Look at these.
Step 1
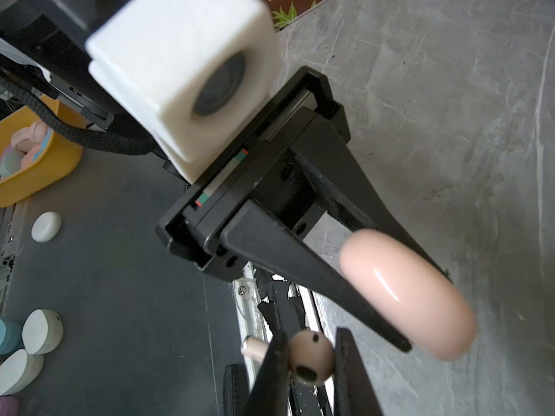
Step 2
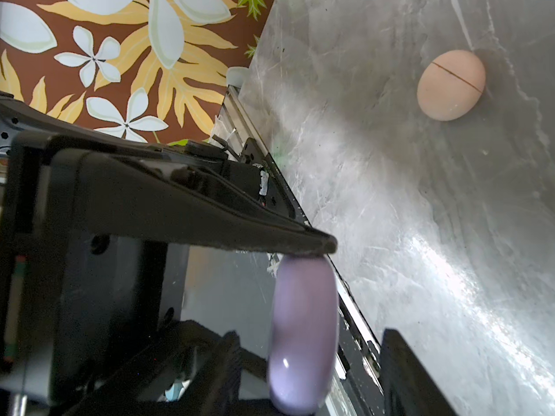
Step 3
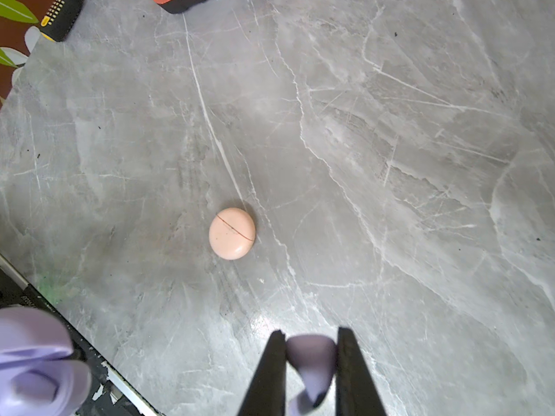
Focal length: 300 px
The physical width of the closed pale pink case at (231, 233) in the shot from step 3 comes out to 5.0 centimetres.
